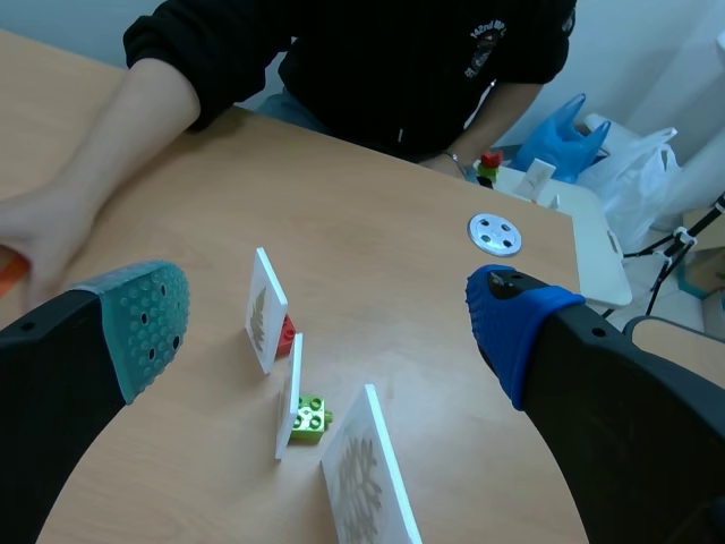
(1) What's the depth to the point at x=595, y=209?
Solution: About 177.2 cm
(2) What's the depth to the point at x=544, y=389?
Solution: About 9.6 cm
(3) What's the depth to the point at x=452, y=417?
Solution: About 43.0 cm
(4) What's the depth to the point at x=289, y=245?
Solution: About 52.2 cm
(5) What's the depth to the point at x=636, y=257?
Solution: About 205.0 cm
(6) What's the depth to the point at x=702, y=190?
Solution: About 219.1 cm
